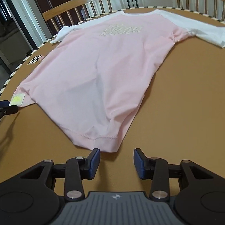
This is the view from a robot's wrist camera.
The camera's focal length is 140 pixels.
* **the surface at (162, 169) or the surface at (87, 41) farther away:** The surface at (87, 41)
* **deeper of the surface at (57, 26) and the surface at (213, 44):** The surface at (57, 26)
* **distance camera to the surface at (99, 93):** 23 centimeters
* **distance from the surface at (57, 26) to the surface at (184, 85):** 96 centimeters
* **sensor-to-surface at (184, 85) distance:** 21 centimeters
